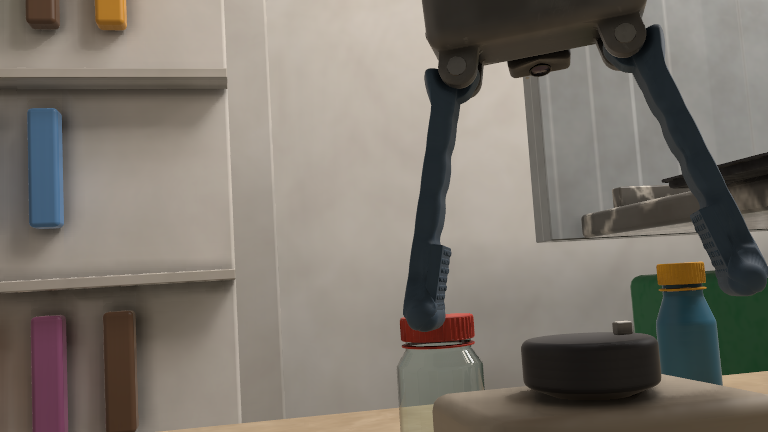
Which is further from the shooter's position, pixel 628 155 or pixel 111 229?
pixel 628 155

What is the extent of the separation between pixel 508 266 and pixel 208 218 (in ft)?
4.17

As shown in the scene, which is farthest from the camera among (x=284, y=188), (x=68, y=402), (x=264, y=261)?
(x=284, y=188)

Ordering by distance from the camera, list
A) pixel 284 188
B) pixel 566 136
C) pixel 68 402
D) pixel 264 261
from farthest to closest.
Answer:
pixel 284 188, pixel 264 261, pixel 566 136, pixel 68 402

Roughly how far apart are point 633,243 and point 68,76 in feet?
6.88

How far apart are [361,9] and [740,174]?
1.79 meters

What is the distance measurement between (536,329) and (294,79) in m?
1.29

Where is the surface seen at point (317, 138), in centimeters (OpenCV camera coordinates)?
(-24.1, -28.1, 260.3)

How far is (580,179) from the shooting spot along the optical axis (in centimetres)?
188.9

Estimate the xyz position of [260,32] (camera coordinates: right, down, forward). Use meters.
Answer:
(-0.385, -0.573, 2.244)

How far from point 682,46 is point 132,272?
5.216 ft

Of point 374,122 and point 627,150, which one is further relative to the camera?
point 374,122

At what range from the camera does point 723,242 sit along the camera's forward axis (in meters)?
0.30

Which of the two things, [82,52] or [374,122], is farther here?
[374,122]

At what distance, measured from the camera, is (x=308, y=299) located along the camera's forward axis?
253.7 cm

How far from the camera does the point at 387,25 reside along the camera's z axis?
2.70 meters

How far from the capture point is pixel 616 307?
277.4 centimetres

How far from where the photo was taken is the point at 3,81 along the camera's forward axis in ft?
5.61

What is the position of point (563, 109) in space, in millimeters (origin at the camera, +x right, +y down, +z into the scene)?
(474, -281, 1900)

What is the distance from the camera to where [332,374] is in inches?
99.52

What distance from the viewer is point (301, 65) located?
8.591 ft

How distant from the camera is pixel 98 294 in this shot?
5.804ft

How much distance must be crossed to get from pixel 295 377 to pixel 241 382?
399 millimetres
